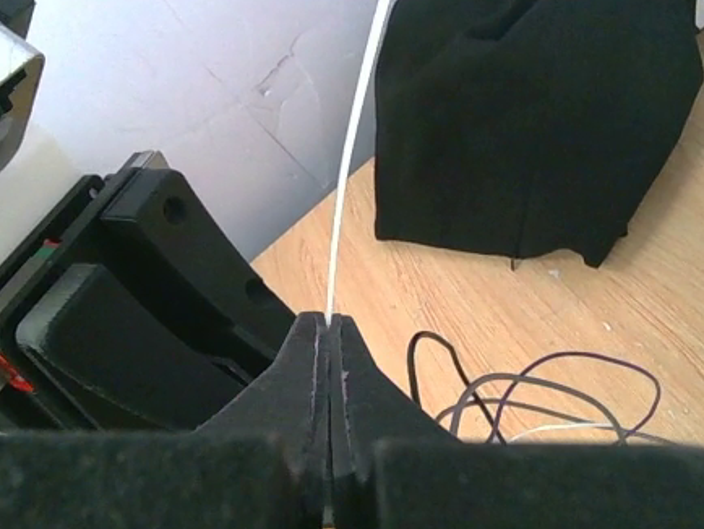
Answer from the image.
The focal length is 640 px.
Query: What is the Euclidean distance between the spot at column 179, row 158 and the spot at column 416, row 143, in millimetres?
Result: 304
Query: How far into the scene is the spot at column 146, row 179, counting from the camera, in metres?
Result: 0.17
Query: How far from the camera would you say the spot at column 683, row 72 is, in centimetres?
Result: 50
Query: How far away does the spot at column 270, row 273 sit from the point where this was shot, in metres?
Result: 0.75
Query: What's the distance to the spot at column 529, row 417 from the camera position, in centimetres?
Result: 48
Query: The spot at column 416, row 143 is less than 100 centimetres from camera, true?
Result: yes
